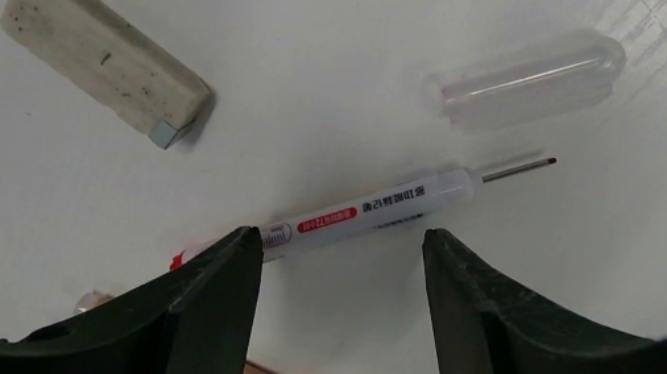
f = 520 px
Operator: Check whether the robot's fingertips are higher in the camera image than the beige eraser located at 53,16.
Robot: No.
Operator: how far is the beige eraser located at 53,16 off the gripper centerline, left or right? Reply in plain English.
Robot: Maybe 7.4 centimeters left.
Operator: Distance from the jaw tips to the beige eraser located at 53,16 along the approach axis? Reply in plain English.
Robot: Close to 3.6 centimeters.
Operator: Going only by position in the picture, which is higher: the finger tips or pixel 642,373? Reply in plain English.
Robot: The finger tips are higher in the picture.
